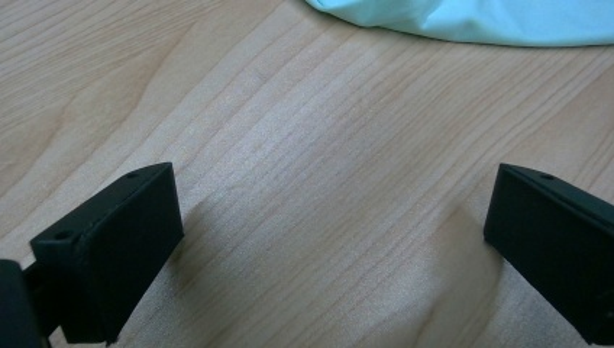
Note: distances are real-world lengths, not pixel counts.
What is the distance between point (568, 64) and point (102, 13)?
0.193 m

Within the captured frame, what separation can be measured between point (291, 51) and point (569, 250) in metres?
0.107

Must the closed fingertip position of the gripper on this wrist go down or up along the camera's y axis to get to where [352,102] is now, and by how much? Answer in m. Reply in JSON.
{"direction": "up", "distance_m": 0.034}

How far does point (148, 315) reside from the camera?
0.086 meters

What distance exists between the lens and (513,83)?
0.119 m

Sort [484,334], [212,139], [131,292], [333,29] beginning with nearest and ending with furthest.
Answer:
1. [131,292]
2. [484,334]
3. [212,139]
4. [333,29]

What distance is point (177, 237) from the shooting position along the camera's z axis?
0.294 feet

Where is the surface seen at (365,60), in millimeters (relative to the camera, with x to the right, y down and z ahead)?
(23, -45, 123)

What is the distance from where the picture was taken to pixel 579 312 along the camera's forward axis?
6.1cm

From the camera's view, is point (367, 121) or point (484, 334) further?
point (367, 121)

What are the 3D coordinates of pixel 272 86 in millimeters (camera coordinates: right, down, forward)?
(-13, -33, 118)

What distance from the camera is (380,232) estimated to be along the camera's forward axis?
0.096 metres

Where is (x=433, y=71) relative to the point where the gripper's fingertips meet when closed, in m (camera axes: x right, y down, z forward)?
(0.039, -0.047, 0.007)

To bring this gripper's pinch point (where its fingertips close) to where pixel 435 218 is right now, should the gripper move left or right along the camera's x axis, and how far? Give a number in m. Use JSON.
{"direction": "right", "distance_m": 0.030}

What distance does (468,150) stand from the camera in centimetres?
10.7

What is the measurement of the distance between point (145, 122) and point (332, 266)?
82 mm

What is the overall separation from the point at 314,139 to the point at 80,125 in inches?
3.29

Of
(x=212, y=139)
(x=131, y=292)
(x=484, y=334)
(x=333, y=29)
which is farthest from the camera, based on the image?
(x=333, y=29)

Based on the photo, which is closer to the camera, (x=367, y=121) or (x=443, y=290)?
(x=443, y=290)

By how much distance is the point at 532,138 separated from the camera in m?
0.109

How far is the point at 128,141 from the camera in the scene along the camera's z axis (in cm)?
10.8

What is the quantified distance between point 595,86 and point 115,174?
177 mm

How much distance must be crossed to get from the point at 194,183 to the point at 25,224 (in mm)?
53

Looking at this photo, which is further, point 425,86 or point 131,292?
point 425,86

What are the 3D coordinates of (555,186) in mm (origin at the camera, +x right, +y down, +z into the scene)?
(55, 3, 69)

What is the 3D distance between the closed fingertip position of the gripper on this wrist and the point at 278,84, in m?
0.046

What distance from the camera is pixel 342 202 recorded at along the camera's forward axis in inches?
3.92
